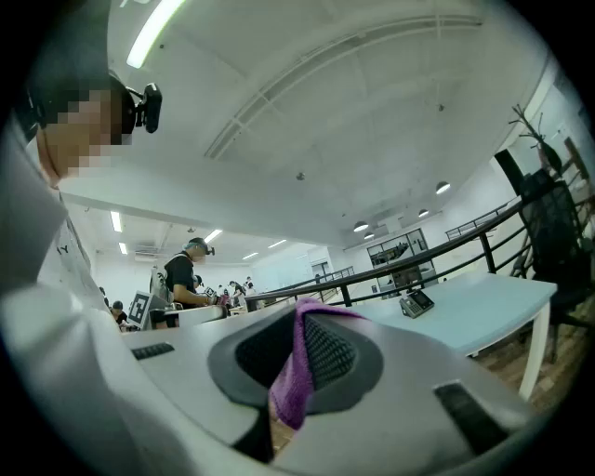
Tell me how far into the scene the surface at (224, 208) sits, measured from the camera.
(A) 2.19 m (B) 1.44 m
Answer:
(A) 2.19 m
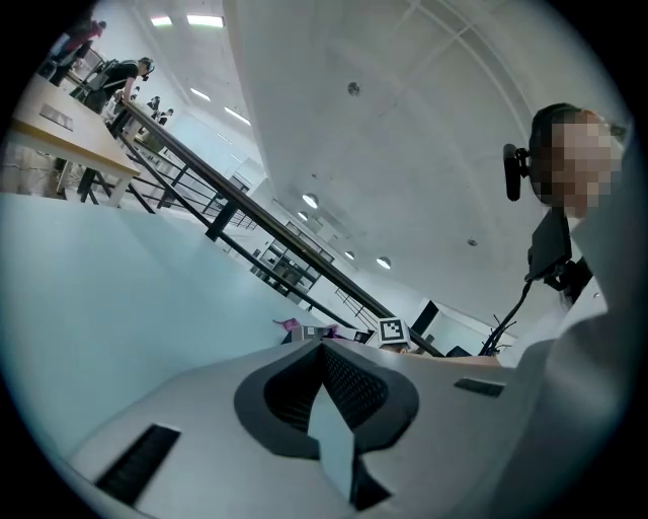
Tell me how far into the scene the surface at (332, 232) sits, measured from the camera.
(A) 11.43 m (B) 3.71 m (C) 6.51 m (D) 20.07 m
Answer:
(C) 6.51 m
